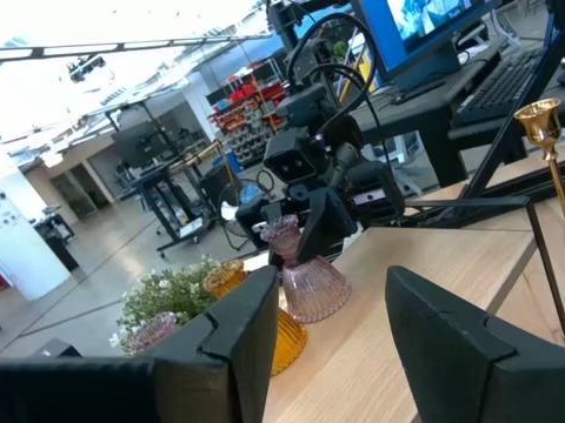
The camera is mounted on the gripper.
distance from camera to the point at (390, 108)? Report lengths in inches. Roughly is fine. Tell me briefly.
Close to 40 in.
How far into the scene is the point at (507, 54), counting from the camera? Report lengths in inches. Roughly is fine. Answer in a sentence.
That's 43 in.
Which is nearer to us in this shot, the point at (512, 342) or the point at (420, 55)? Tell me briefly.
The point at (512, 342), it seems.
Tell me if the point at (137, 320) is farther away than the point at (452, 156). (yes/no)
no
What's the 3D distance the point at (137, 320) to the point at (507, 54)? Report lengths in inches. Roughly is fine. Tell me briefly.
Roughly 47 in in a straight line.
what is distance of the point at (505, 178) to the camera
Report lengths in inches. Roughly is fine. Tell me briefly.
Approximately 28 in.
